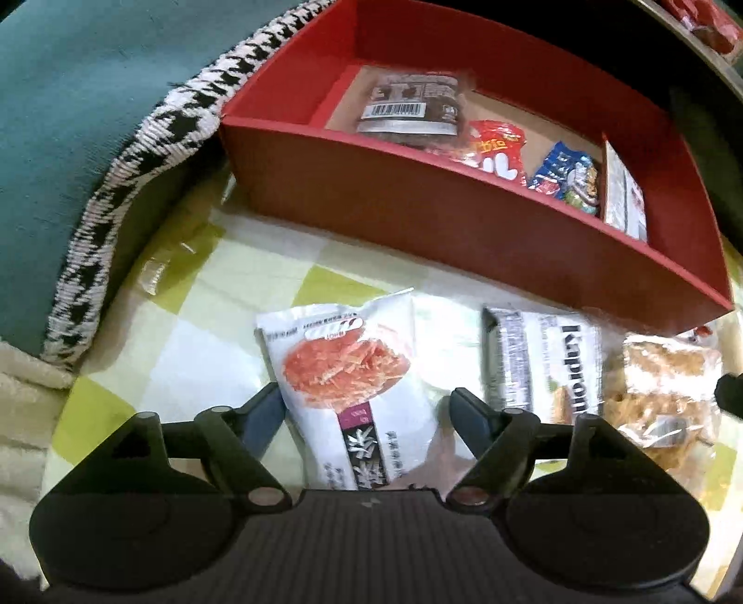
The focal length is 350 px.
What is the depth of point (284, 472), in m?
0.151
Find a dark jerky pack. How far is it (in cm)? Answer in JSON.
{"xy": [416, 109], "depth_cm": 18.7}
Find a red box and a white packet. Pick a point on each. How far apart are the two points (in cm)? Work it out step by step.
Red box: pixel (354, 185), depth ~ 14.4 cm
White packet: pixel (360, 407), depth ~ 14.1 cm
Difference across the image ~ 9.5 cm
Depth difference = 14.4 - 14.1 = 0.3 cm
Total distance = sqrt(difference across the image**2 + depth difference**2) = sqrt(9.5**2 + 0.3**2) = 9.5 cm
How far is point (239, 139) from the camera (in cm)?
12.9
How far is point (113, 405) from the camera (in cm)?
14.8
